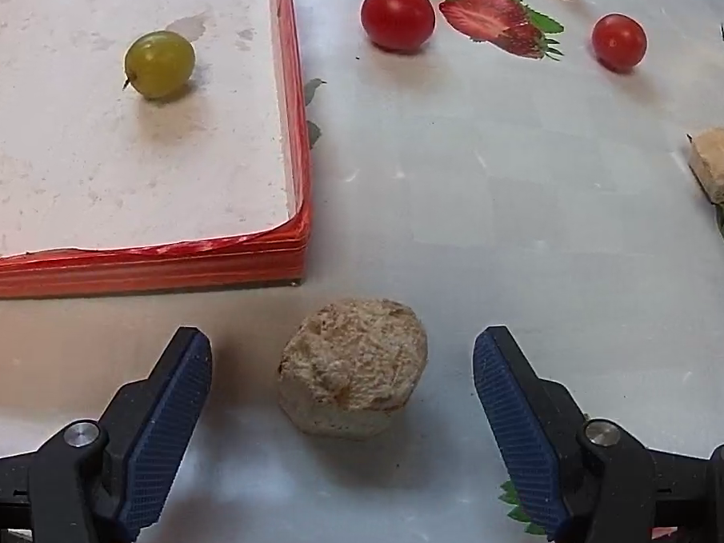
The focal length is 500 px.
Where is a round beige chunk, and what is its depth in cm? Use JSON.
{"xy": [352, 377], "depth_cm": 10.9}
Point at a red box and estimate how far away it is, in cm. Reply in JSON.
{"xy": [289, 69], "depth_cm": 16.7}
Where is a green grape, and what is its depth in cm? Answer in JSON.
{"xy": [159, 65], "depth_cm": 16.6}
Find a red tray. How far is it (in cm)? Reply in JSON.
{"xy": [285, 1], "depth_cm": 18.6}
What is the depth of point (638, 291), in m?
0.159
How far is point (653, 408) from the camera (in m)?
0.134
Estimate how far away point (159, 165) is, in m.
0.165
